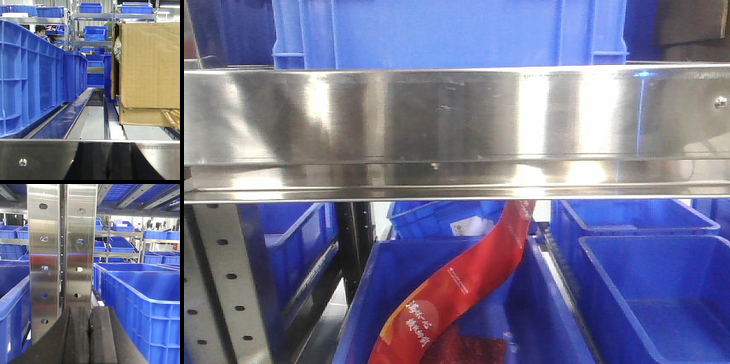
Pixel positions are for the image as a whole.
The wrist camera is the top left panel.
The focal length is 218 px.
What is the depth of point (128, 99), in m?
0.407
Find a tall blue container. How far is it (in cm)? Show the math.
Location: (9, 75)
Opposite edges: (14, 23), (14, 134)
Apparent span = 134 - 23 = 111 px
Physical span: about 15.8 cm
Distance = focal length * physical span / apparent span = 218 * 15.8 / 111 = 31.0 cm
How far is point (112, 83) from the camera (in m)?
0.437
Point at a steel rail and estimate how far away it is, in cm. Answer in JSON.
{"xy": [18, 167], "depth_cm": 24.3}
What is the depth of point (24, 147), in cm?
24.7
